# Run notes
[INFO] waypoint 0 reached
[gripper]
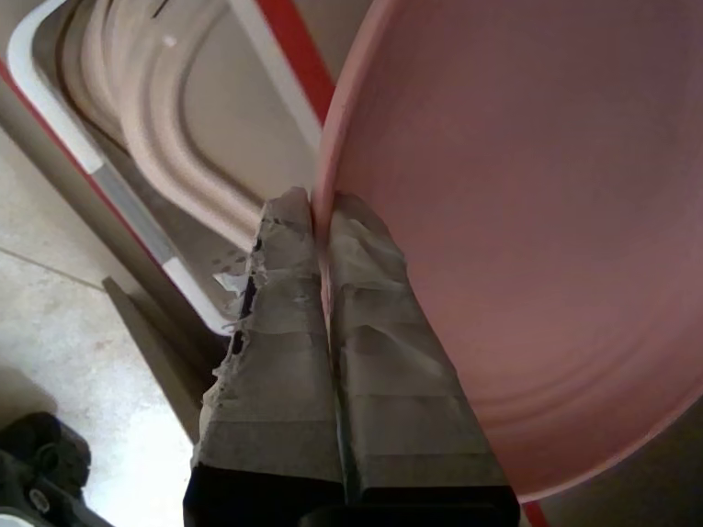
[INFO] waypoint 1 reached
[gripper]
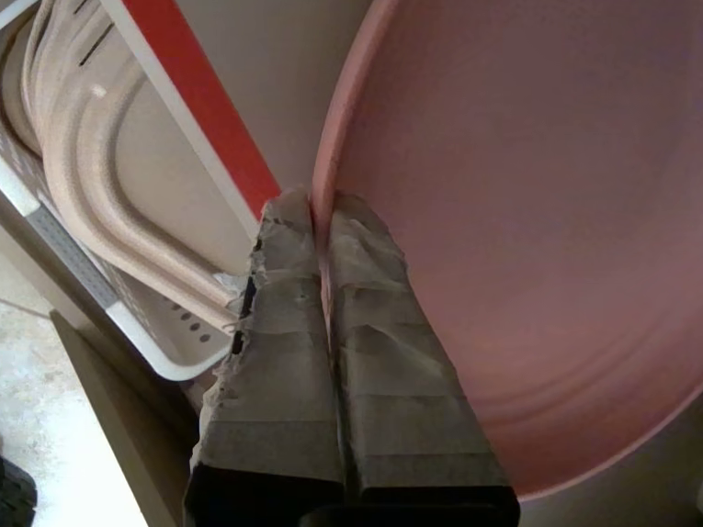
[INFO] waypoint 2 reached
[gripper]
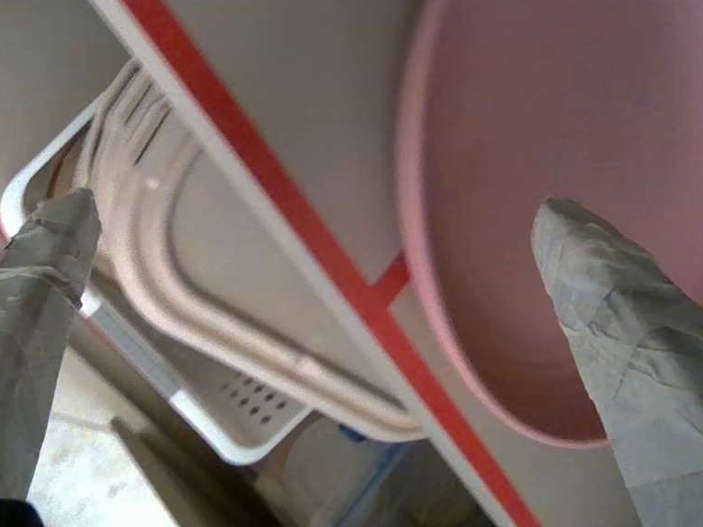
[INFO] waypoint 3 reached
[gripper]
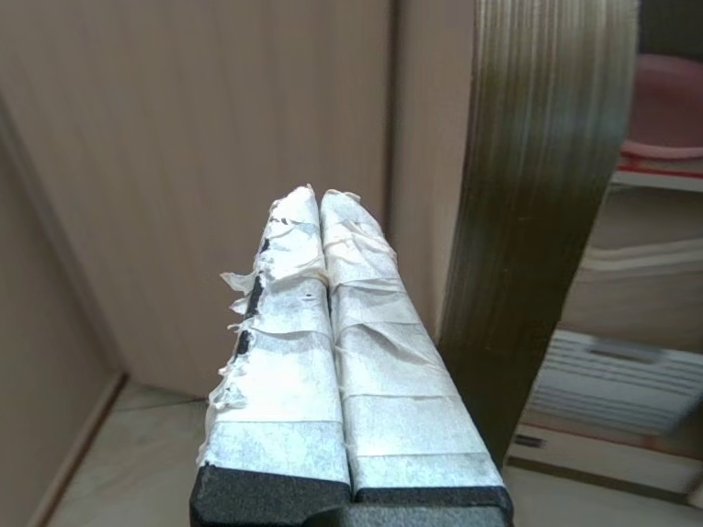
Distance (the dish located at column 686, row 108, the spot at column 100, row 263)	714 mm
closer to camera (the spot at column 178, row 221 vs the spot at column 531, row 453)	The spot at column 178, row 221
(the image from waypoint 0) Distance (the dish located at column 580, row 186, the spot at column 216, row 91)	145 mm
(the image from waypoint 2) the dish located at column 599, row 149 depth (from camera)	236 mm
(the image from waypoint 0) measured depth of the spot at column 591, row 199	205 mm
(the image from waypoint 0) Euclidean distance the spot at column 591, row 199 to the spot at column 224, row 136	146 mm
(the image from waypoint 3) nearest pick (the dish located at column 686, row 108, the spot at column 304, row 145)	The spot at column 304, row 145
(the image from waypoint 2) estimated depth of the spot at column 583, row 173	231 mm
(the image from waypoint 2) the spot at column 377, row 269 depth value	186 mm
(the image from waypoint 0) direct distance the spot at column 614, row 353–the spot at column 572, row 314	20 mm
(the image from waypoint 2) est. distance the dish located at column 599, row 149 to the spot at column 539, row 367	85 mm
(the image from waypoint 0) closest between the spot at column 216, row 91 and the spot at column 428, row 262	The spot at column 428, row 262
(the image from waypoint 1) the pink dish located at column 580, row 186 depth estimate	207 mm
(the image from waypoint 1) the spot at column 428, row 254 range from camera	180 mm
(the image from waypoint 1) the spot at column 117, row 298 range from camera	364 mm
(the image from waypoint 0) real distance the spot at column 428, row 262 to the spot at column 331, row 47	67 mm
